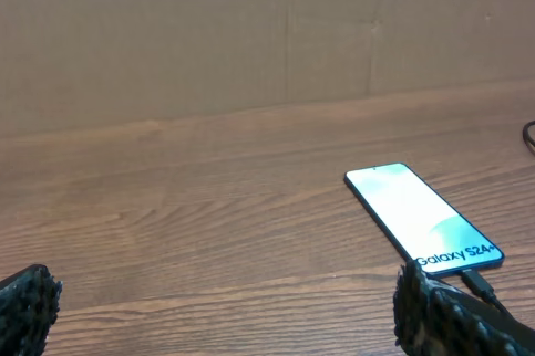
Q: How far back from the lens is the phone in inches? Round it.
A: 13in
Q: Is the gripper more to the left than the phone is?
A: Yes
